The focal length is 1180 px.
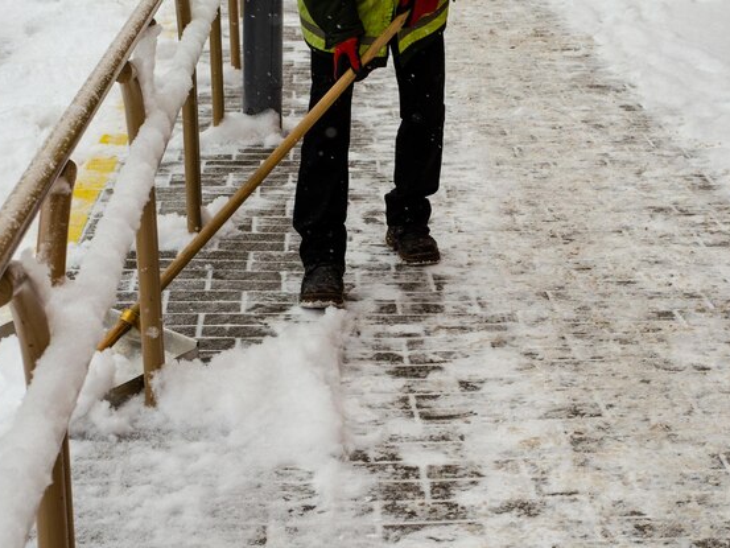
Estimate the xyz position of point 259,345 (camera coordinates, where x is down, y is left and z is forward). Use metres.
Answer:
(0.24, 0.35, 3.91)

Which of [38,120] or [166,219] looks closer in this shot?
[166,219]

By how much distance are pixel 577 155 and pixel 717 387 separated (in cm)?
211

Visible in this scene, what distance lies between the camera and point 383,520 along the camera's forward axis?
3097mm

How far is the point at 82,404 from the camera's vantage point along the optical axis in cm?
348

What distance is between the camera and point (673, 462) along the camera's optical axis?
3.37m

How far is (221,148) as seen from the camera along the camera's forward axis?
18.7ft

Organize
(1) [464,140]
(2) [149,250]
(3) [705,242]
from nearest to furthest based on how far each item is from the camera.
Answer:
(2) [149,250] < (3) [705,242] < (1) [464,140]

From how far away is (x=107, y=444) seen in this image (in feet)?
11.1

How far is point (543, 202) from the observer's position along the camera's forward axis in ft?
16.9

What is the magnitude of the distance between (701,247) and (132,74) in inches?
102

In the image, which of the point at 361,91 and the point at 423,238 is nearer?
the point at 423,238

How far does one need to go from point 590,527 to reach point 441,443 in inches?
21.5

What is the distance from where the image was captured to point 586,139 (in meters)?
5.87

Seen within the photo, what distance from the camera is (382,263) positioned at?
15.1ft

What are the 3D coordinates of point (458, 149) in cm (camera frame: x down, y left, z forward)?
(-60, -46, 572)

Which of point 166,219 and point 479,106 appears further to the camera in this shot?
point 479,106

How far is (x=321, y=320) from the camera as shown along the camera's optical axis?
4103 millimetres

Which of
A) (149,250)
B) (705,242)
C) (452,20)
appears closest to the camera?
(149,250)

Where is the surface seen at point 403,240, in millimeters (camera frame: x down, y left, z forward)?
(-129, -150, 4597)

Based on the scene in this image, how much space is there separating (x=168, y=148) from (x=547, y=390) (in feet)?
8.42

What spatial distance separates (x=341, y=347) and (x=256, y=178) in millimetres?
660

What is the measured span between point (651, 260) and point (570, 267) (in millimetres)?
334
